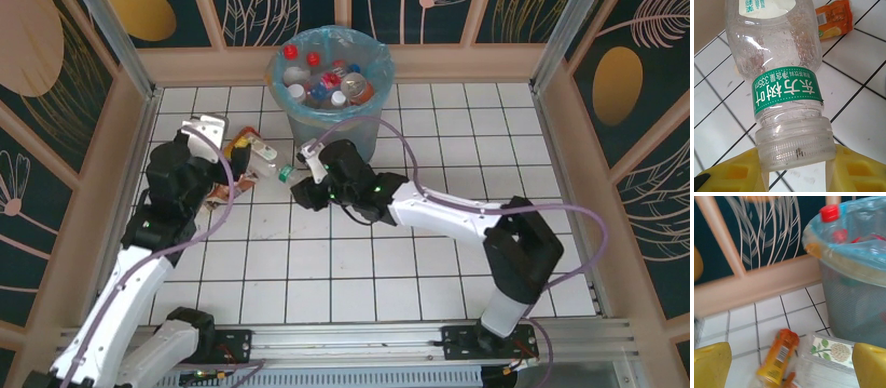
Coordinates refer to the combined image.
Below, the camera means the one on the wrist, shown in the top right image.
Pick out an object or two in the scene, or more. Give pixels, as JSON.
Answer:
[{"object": "clear bottle", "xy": [781, 60]}]

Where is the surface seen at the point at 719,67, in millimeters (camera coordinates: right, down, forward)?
(-176, -71, 394)

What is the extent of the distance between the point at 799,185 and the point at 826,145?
18.8 centimetres

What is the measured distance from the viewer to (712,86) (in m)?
0.37

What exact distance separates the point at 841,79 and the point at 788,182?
191 mm

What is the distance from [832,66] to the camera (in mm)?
301

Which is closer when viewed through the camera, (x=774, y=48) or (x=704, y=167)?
(x=774, y=48)

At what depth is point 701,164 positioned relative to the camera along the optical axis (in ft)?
0.95

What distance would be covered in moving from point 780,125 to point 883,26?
1.103 ft

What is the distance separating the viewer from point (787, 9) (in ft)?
0.30

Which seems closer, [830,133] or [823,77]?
[830,133]

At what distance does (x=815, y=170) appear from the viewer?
6.4 cm

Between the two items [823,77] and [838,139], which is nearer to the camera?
[838,139]

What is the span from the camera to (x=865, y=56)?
0.950 feet

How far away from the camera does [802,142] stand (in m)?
0.07

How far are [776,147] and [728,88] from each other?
31.5 cm

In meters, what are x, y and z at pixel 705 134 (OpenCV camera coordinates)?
(-0.168, 0.076, 0.316)

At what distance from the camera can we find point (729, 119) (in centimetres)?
31.5
